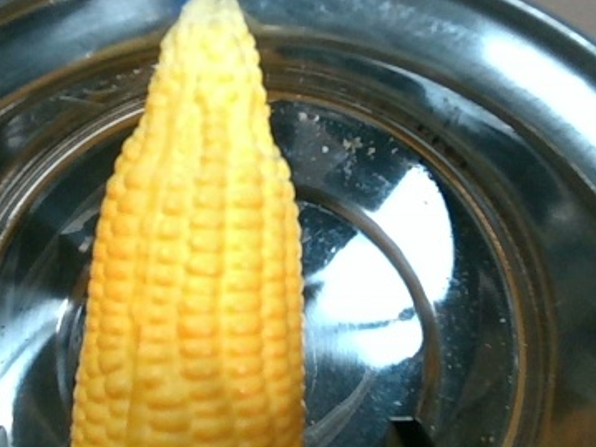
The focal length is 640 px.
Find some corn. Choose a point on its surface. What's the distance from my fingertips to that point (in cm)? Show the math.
Where the fingertips would meet: at (200, 429), depth ≈ 16.4 cm
Corn: at (198, 293), depth ≈ 12.9 cm
Forward = object depth - fingertip depth = 12.9 - 16.4 = -3.5 cm
Right of the fingertips ≈ 0.2 cm
Down from the fingertips ≈ -4.0 cm
Distance = √(forward² + right² + down²) = √((-3.5)² + 0.2² + (-4.0)²) = 5.3 cm
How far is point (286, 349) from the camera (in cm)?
13.4
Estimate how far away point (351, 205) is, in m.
0.229
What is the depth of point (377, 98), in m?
0.192
